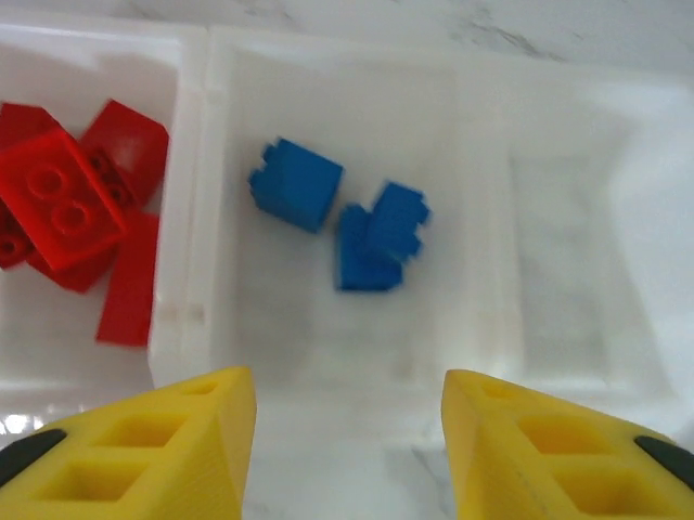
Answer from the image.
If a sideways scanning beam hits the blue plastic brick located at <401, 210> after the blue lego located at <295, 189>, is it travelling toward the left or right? right
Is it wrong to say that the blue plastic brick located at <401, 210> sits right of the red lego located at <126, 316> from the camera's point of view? no
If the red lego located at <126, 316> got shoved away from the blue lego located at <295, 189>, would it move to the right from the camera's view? no
